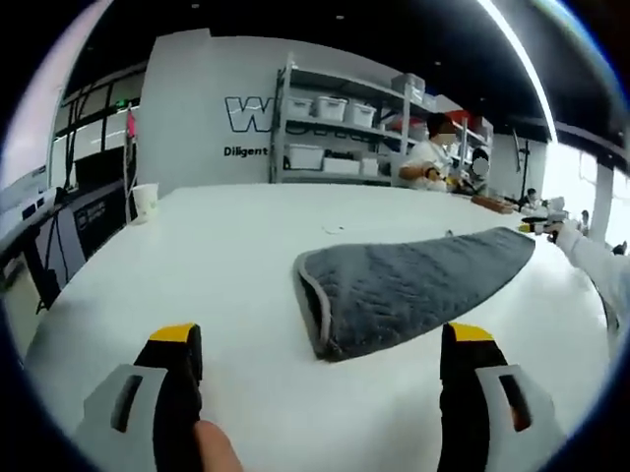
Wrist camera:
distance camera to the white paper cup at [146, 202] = 0.343 meters
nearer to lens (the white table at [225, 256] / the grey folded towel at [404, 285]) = the grey folded towel
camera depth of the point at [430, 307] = 0.184 meters
